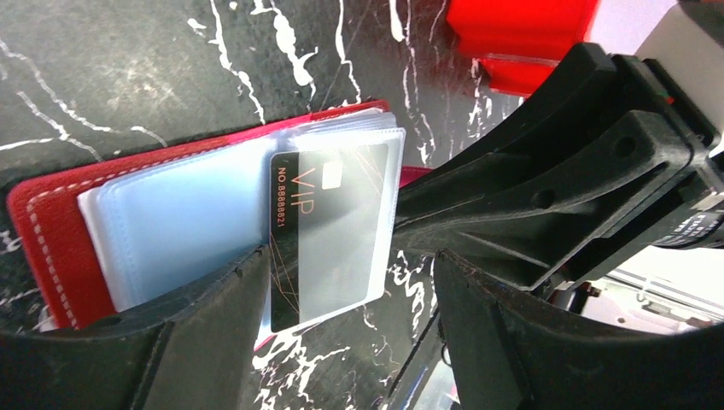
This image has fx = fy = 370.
[request] How far is the dark card at pixel [328, 181] from me, looking through this camera, in cm? Round it.
[reply] around 15 cm
[request] does the gripper's pointing line pass within 4.3 cm of the dark card at pixel [328, 181]
[reply] yes
